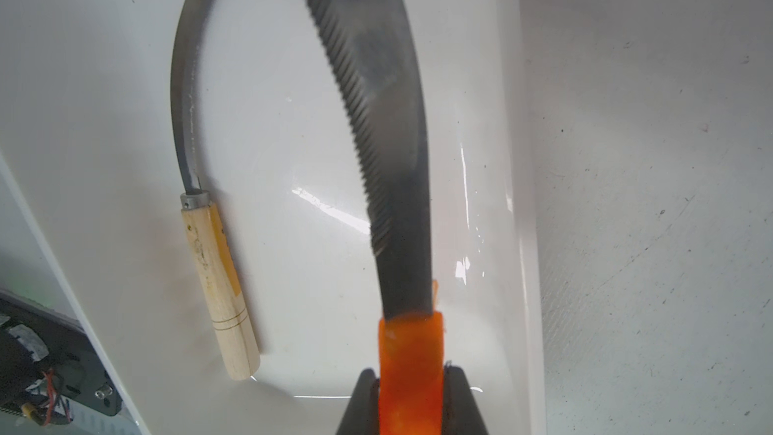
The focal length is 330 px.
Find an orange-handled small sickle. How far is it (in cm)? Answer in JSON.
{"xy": [410, 335], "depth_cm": 7.8}
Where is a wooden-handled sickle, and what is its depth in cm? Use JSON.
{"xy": [199, 211], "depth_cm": 22.0}
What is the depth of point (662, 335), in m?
0.21
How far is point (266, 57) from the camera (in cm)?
19.3
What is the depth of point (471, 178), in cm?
19.6
